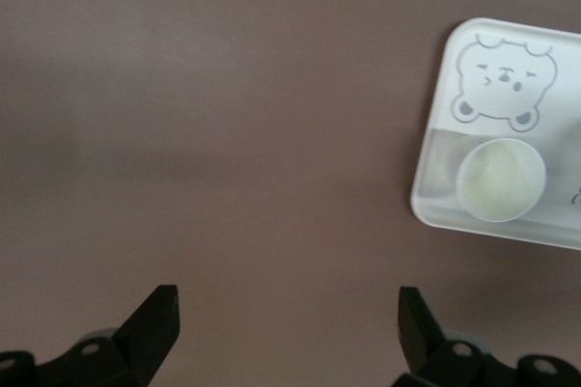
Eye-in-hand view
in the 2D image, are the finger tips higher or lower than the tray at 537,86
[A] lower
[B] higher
[A]
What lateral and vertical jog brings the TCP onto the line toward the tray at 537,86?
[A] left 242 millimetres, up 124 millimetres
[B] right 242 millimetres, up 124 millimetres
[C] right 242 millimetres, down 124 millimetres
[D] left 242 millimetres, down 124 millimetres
[B]
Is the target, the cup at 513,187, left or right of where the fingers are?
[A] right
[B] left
[A]
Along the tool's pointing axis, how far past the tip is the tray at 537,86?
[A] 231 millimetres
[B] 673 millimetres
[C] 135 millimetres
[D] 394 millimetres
[A]
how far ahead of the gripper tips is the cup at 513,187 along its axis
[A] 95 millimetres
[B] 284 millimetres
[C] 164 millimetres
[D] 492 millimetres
[C]
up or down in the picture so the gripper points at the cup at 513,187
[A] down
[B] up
[B]
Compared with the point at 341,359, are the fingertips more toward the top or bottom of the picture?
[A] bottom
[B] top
[B]
